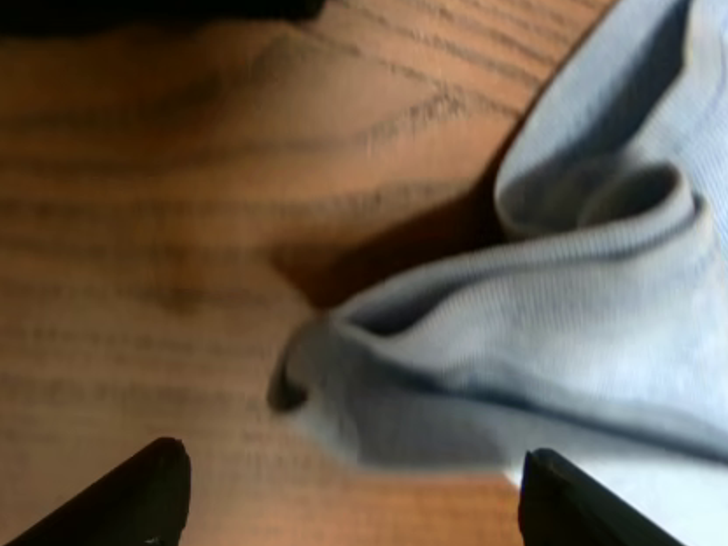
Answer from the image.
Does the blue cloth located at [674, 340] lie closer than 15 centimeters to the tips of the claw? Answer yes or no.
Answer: Yes.
